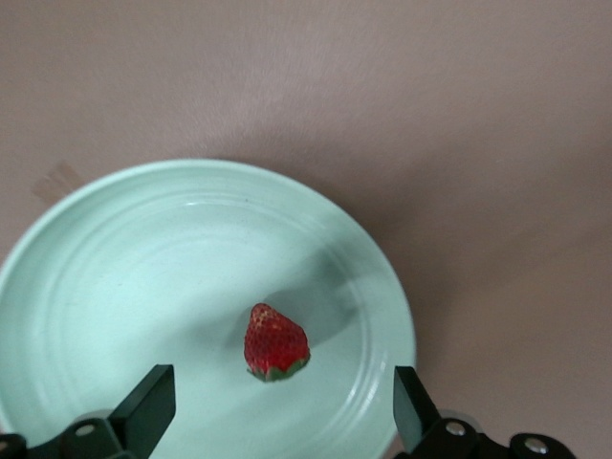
Say whether the spot at pixel [183, 312] sits closer to the lens than the spot at pixel [490, 445] does.
No
What's the distance to the spot at pixel [451, 71] from the camera position? (in centimetres) Number only.
17.4
How far apart, point to point, are the spot at pixel [331, 185] and the spot at pixel [515, 232]? (in centimetres) Number only.
10.0
The spot at pixel [151, 149] — depth? (in centimetres) Number only.
17.5
Where along the depth axis is the spot at pixel [331, 185], counting from the camera? (in centimetres) Number only.
18.2
I want to know how far the spot at pixel [418, 269] is from the camera. (in centimetres) Number only.
19.3
